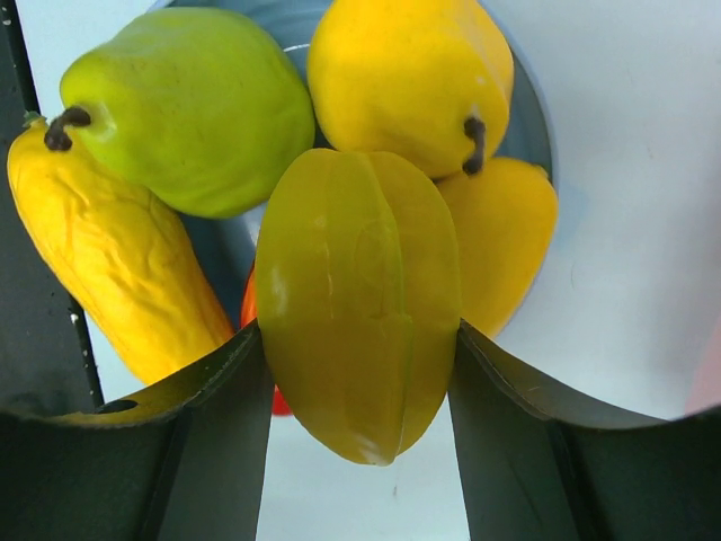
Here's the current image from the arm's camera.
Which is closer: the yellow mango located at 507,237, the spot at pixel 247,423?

spot at pixel 247,423

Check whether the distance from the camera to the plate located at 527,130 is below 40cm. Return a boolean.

true

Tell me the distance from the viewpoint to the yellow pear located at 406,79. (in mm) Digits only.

129

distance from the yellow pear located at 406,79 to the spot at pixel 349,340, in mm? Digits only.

78

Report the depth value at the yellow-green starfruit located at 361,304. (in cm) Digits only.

11.1

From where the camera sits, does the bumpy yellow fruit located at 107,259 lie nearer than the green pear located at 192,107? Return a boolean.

false

